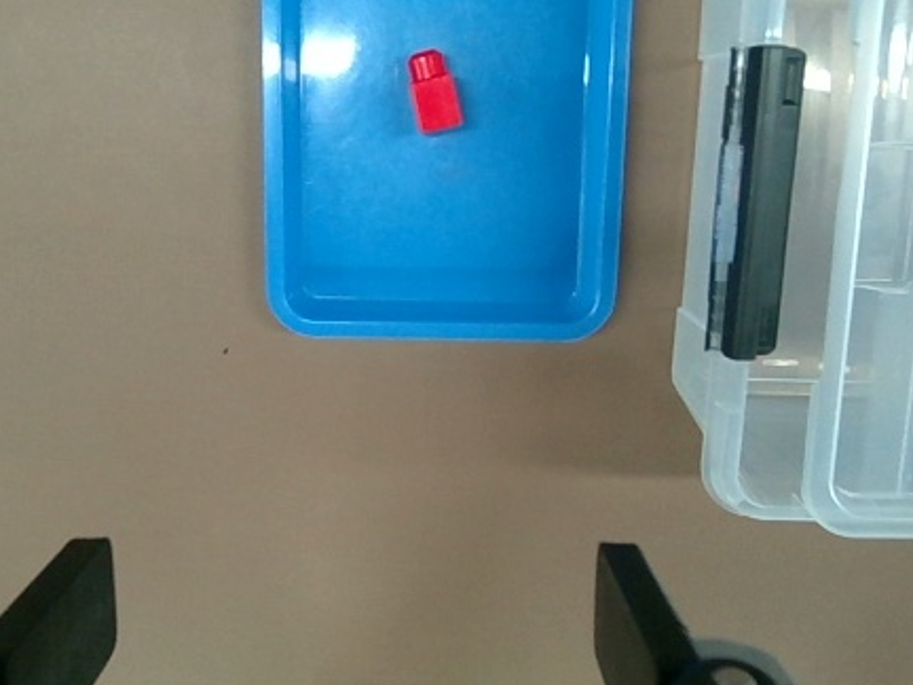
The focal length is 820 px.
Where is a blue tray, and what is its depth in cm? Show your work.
Location: (280, 106)
Edge pixels: (265, 107), (628, 107)
Apparent size = 628 − 265 = 363 px
True size ≈ 26.8 cm
Depth = focal length × true size / apparent size = 820 × 26.8 / 363 = 60.5 cm
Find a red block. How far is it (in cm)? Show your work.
Location: (436, 94)
Edge pixels: (425, 52), (443, 132)
Apparent size = √((443 − 425)² + (132 − 52)²) = 82 px
True size ≈ 6.0 cm
Depth = focal length × true size / apparent size = 820 × 6.0 / 82 = 60.0 cm
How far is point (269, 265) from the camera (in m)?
0.630
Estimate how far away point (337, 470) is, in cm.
68.2
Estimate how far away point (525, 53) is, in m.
0.617
